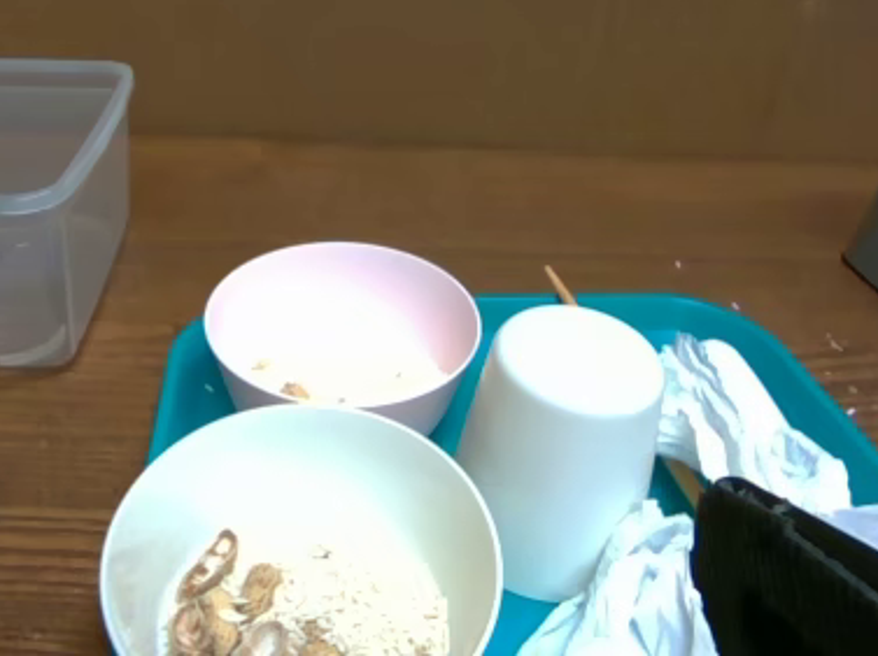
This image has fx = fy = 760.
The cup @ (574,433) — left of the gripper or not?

No.

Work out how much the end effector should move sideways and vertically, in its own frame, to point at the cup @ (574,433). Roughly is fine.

Move the gripper 7 centimeters right and 8 centimeters down.

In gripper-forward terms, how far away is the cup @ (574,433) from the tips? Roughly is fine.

About 11 centimeters along the axis.

